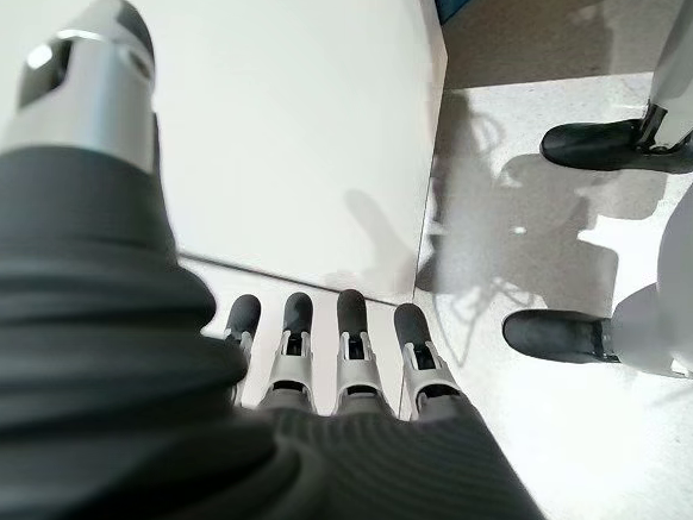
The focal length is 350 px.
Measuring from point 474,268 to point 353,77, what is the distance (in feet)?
1.318

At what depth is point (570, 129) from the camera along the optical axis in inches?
21.95

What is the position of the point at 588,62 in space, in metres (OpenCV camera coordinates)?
(0.379, -0.311, 0.591)

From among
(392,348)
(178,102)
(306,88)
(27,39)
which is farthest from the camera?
(392,348)

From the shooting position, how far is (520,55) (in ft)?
2.080

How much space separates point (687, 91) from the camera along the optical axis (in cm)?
35.6

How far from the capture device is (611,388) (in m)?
0.514

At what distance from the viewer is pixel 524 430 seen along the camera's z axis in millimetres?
542

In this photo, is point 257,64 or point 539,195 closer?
point 257,64

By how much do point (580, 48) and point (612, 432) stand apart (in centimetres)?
57.6

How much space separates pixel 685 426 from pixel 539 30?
0.625m

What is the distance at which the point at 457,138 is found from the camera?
2.139ft

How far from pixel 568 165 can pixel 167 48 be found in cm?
59.5

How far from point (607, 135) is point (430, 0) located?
1.005ft

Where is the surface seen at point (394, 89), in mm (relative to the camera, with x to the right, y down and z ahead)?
(51, -184, 387)

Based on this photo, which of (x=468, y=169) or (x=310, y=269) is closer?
(x=310, y=269)

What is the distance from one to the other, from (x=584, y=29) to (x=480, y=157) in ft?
0.823

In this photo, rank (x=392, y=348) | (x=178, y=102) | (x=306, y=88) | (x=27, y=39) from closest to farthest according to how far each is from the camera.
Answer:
(x=27, y=39) → (x=178, y=102) → (x=306, y=88) → (x=392, y=348)

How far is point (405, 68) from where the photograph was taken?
0.406 meters

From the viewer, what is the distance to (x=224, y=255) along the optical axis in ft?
0.641

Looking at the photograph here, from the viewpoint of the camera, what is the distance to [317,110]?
0.855 ft

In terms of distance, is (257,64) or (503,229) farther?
(503,229)

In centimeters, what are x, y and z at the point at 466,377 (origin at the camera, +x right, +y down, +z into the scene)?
(18.6, 18.6, 58.1)
